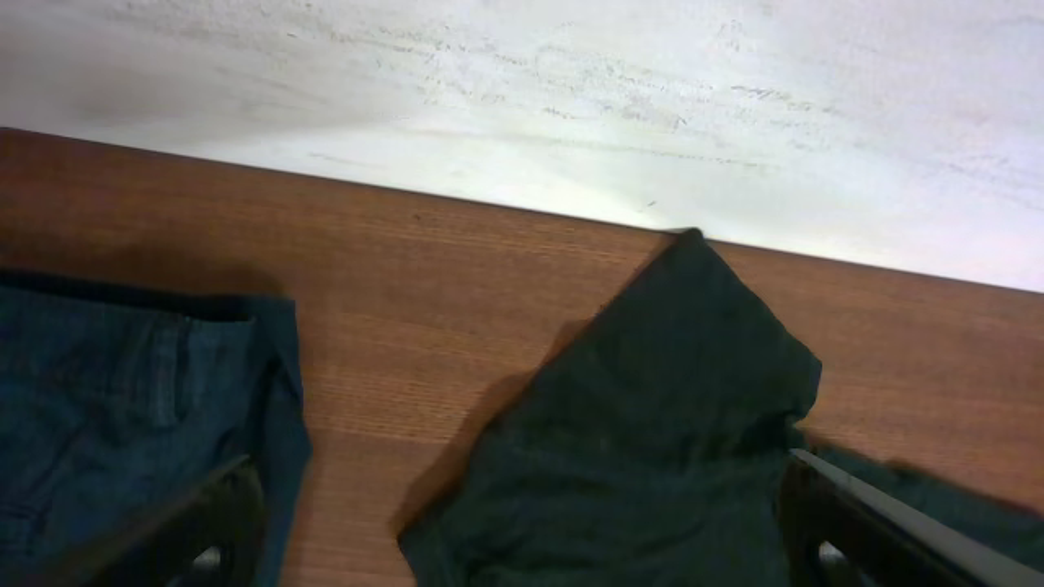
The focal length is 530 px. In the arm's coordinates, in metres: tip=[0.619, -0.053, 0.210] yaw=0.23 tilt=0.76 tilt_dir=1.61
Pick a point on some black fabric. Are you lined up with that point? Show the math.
Black fabric: at (614, 494)
Where the gripper would land if lowered vertically: (453, 459)
Error right in the image ≈ 0.093 m
Error up in the image ≈ -0.019 m
Image right, in the arm's axes = (cos(yaw), sin(yaw)) = (cos(0.23), sin(0.23)) = (0.974, 0.228)
Image up, in the arm's axes = (-sin(yaw), cos(yaw)) = (-0.228, 0.974)
Move = error right × image right + error up × image up = 0.093 × (0.974, 0.228) + (-0.019) × (-0.228, 0.974) = (0.095, 0.003) m
New position = tip + move = (0.619, -0.053) + (0.095, 0.003) = (0.714, -0.050) m
Distance to move = √(0.095² + 0.003²) = 0.095 m
Lined up (within 0.02 m)? 0.095 ≥ 0.02, so no
